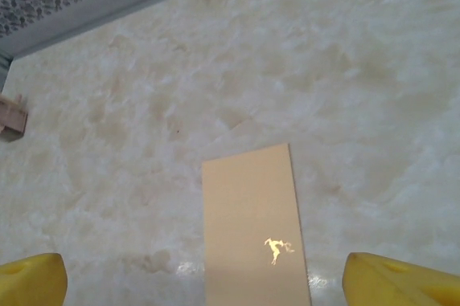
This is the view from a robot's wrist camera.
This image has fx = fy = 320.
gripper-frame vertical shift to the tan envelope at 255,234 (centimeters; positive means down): 15
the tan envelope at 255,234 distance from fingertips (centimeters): 25
